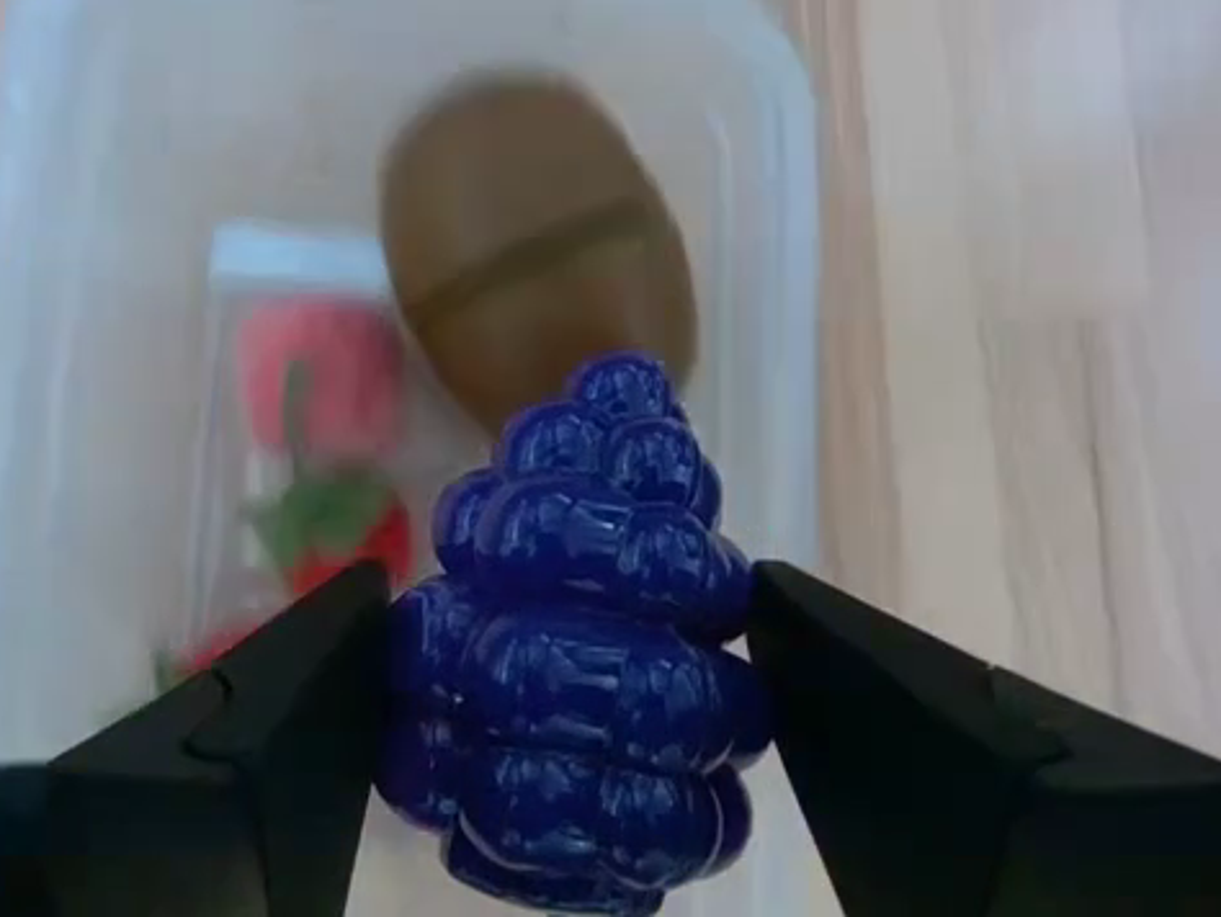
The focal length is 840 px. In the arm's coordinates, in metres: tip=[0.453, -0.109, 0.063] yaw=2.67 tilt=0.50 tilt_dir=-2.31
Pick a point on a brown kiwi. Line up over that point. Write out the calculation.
Brown kiwi: at (537, 258)
Where the gripper would land: (583, 606)
Error right in the picture ≈ -0.003 m
Error up in the picture ≈ 0.055 m
Picture right, in the arm's axes = (cos(yaw), sin(yaw)) = (cos(2.67), sin(2.67)) = (-0.891, 0.454)
Picture up, in the arm's axes = (-sin(yaw), cos(yaw)) = (-0.454, -0.891)
Move = error right × picture right + error up × picture up = -0.003 × (-0.891, 0.454) + 0.055 × (-0.454, -0.891) = (-0.022, -0.050) m
New position = tip + move = (0.453, -0.109) + (-0.022, -0.050) = (0.431, -0.159) m
Length of the move = √((-0.022)² + (-0.050)²) = 0.055 m
Lined up already (within 0.02 m)? 0.055 ≥ 0.02, so no
